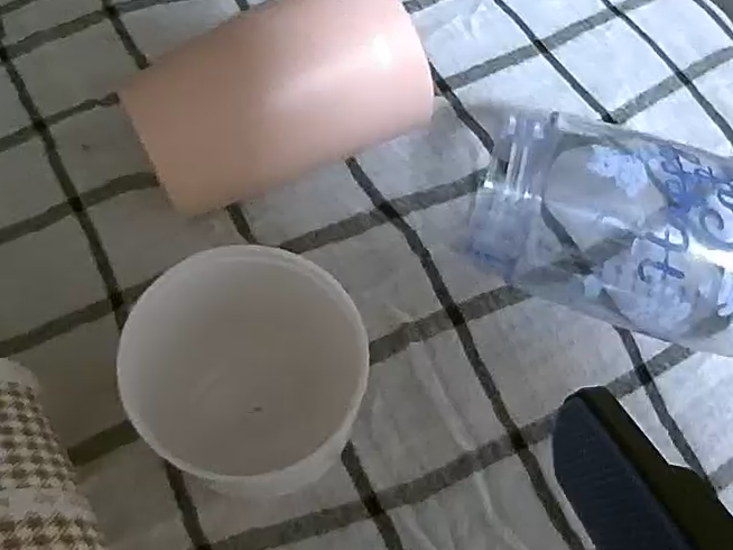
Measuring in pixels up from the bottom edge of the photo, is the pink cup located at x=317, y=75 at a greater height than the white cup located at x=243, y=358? yes
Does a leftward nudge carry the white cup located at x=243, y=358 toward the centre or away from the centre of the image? away from the centre
